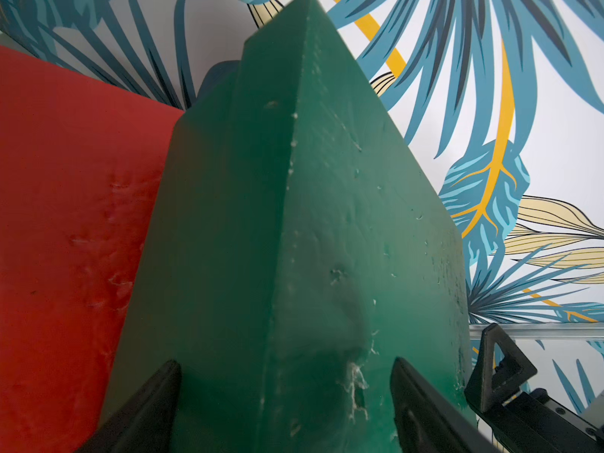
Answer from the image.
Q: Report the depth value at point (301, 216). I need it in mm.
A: 81
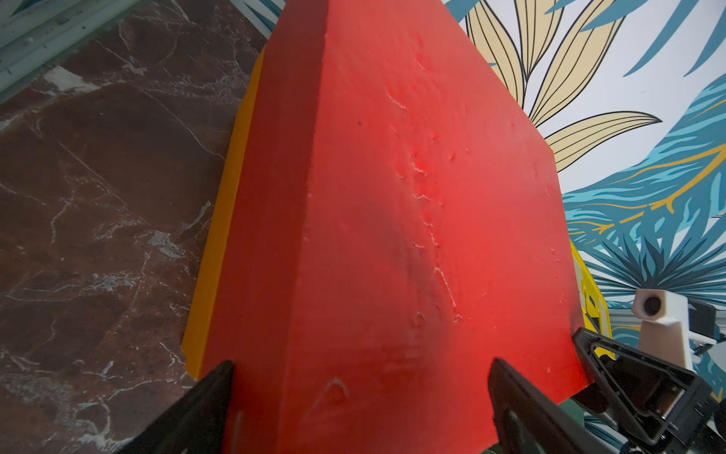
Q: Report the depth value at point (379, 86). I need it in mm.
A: 119
